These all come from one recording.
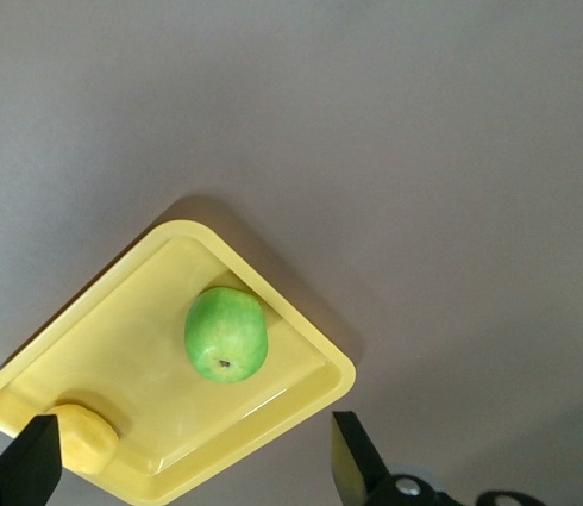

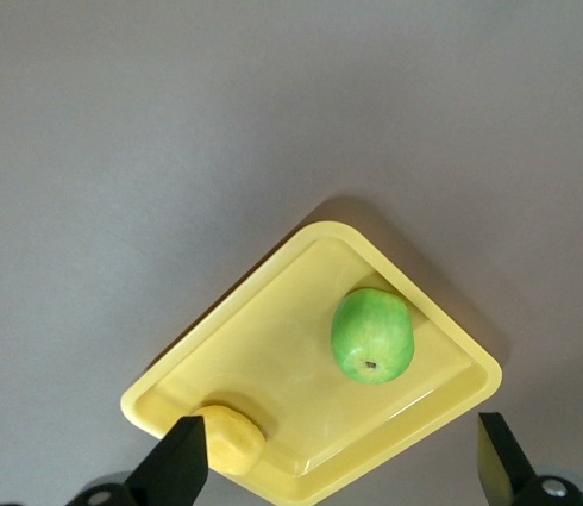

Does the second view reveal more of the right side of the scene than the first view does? no
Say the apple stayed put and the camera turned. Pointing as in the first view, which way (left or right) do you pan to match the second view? left
